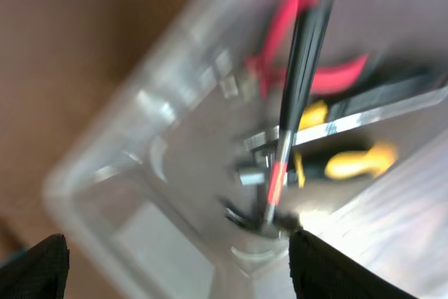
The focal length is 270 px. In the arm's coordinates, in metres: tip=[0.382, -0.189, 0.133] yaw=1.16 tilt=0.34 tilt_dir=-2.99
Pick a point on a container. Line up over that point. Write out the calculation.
Container: at (140, 181)
Where the gripper would land: (217, 160)
Offset right in the picture ≈ -0.073 m
Offset up in the picture ≈ -0.024 m
Picture right, in the arm's axes = (cos(yaw), sin(yaw)) = (cos(1.16), sin(1.16)) = (0.399, 0.917)
Picture up, in the arm's axes = (-sin(yaw), cos(yaw)) = (-0.917, 0.399)
Move = offset right · picture right + offset up · picture up = -0.073 · (0.399, 0.917) + (-0.024) · (-0.917, 0.399) = (-0.007, -0.077) m
Target = tip + move = (0.382, -0.189) + (-0.007, -0.077) = (0.375, -0.266) m
Distance to move = √((-0.007)² + (-0.077)²) = 0.077 m
Lined up to begin with (within 0.02 m)? 0.077 ≥ 0.02, so no
